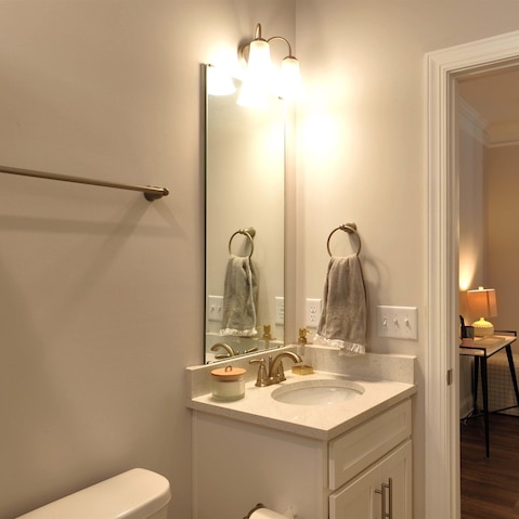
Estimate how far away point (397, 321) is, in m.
1.89
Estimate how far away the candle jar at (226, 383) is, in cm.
166.5
